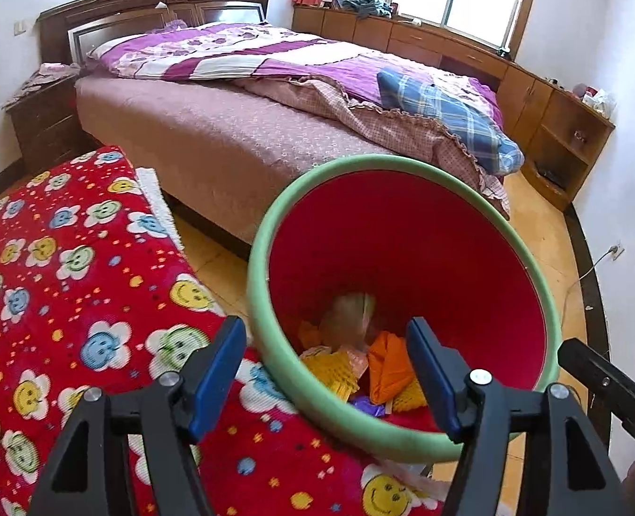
Query: What's the distance to the spot at [337, 5] from the camera position, in cm? A rough figure will do. Number only.
Result: 221
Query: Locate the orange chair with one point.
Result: Can't see any orange chair
Query: Can you estimate how far the bin seen at [408, 273] is from the spot at [159, 46], in cm? A rough figure will do. Number only.
Result: 165
